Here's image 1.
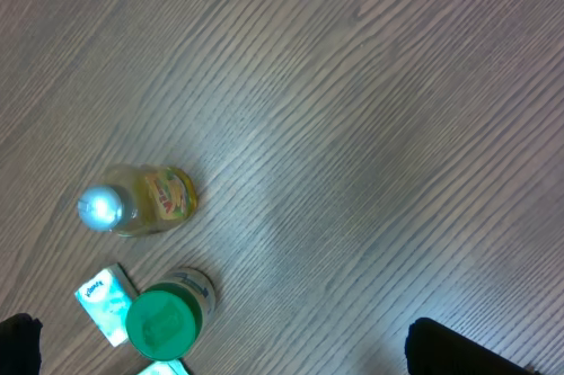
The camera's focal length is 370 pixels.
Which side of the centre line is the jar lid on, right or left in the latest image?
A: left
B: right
A
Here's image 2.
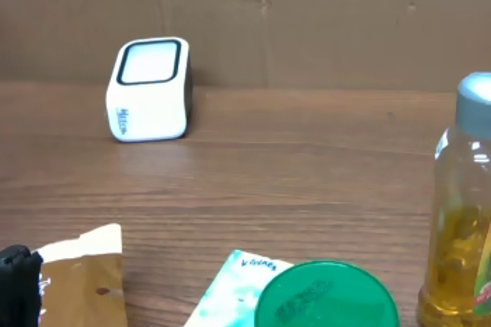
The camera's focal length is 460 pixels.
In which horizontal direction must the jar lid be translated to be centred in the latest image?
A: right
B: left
B
